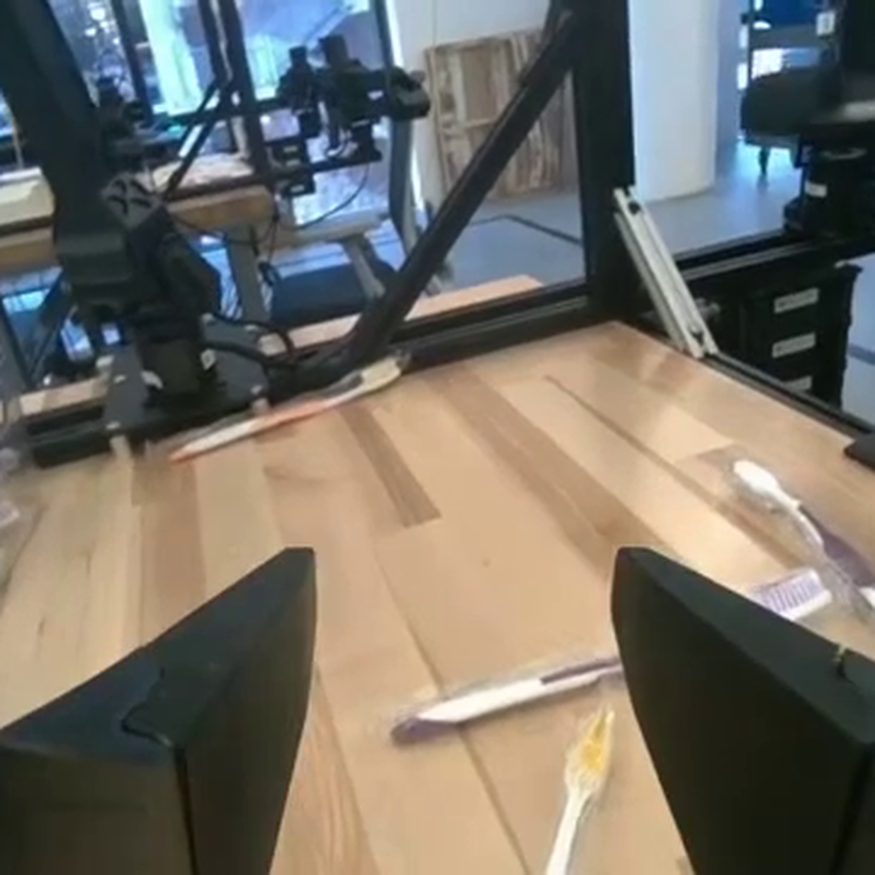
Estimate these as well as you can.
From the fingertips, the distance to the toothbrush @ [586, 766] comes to 200 mm.
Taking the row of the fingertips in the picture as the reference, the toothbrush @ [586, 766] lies below it.
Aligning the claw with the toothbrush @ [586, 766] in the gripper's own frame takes 53 mm to the right and 146 mm down.
